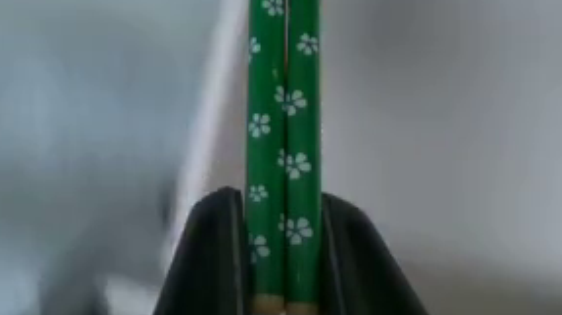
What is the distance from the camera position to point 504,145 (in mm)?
561

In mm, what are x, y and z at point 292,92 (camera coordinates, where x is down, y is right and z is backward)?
(-12, 2, -127)

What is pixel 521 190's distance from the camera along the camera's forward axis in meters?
0.550

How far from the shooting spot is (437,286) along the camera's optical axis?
550 mm

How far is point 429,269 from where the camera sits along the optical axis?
0.555 m

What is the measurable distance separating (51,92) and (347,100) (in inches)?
25.58

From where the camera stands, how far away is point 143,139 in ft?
3.337

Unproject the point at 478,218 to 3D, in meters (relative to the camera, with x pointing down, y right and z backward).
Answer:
(0.053, 0.165, -0.554)

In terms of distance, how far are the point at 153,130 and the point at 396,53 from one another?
51.7cm

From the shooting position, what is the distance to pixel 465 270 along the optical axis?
1.799 feet

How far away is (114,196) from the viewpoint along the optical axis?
1.026 m

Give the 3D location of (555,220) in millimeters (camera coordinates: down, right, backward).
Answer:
(53, 222, -539)

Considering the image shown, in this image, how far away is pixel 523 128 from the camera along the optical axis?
0.560 meters

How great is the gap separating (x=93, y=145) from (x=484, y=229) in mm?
692

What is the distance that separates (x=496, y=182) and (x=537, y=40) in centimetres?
12.5

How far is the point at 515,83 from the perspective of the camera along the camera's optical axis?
569mm

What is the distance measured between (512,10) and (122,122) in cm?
64.0
